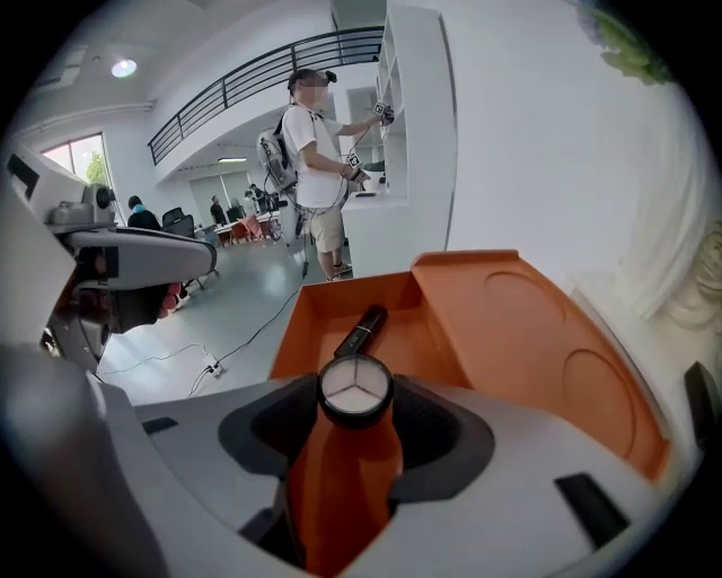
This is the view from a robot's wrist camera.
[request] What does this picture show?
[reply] A gripper holds a small round object over an open box with a black tube-like item in it, while a person wearing a backpack and headgear stands at a white shelf unit in the background.
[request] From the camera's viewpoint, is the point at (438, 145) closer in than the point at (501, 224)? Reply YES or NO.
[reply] NO
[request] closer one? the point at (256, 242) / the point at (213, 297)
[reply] the point at (213, 297)
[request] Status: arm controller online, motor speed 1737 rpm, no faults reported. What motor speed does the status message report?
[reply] The reported motor speed is 1737 rpm.
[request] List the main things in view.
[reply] Gripper, round object, open box, black tube-like item, person, shelves, railing, cables, window
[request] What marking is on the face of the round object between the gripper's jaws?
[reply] Lines splitting it into three parts
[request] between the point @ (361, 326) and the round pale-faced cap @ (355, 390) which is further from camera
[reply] The point @ (361, 326).
